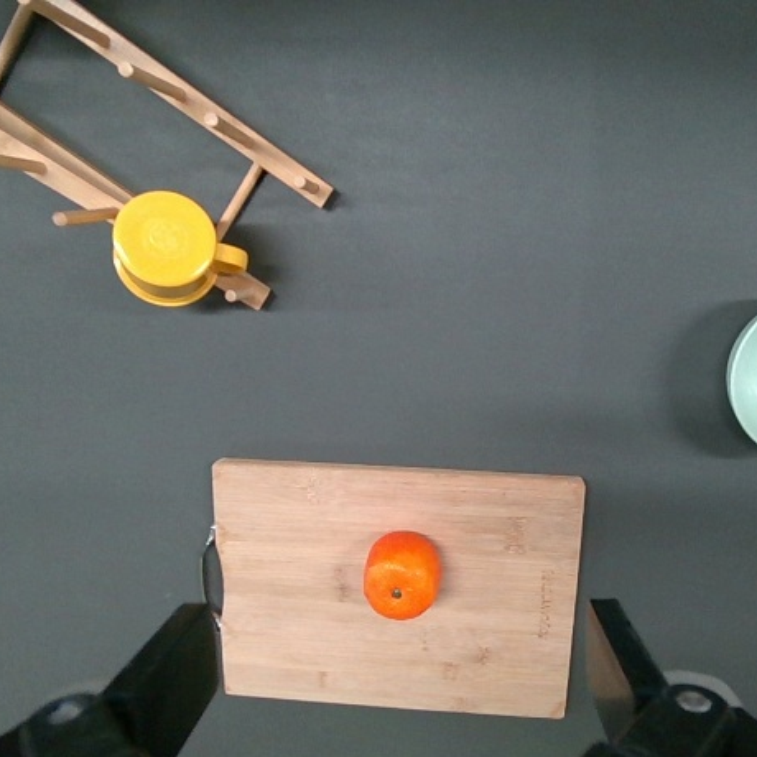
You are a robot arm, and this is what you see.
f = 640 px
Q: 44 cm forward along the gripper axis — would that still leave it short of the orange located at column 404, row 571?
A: no
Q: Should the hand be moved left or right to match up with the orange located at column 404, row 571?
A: left
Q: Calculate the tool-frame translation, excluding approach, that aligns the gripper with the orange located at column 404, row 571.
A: 2.3 cm to the left and 10.7 cm down
